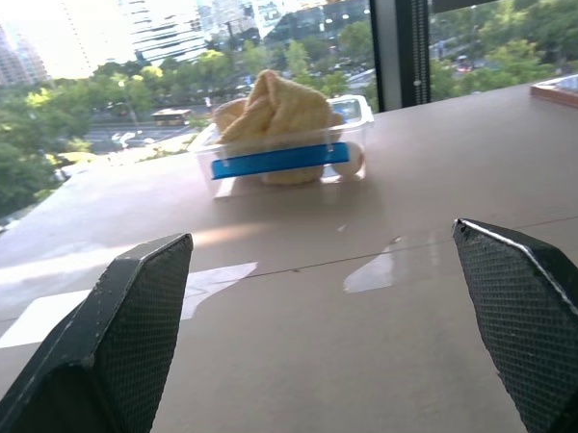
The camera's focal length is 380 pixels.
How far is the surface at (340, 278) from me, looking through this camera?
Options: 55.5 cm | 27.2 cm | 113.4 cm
27.2 cm
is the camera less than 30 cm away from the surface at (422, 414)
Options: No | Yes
Yes
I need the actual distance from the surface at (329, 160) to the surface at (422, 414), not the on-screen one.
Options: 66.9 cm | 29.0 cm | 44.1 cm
29.0 cm
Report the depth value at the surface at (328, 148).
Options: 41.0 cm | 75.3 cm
41.0 cm
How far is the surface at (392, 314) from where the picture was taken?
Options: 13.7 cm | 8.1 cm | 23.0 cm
23.0 cm
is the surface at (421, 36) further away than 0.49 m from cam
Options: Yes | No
Yes
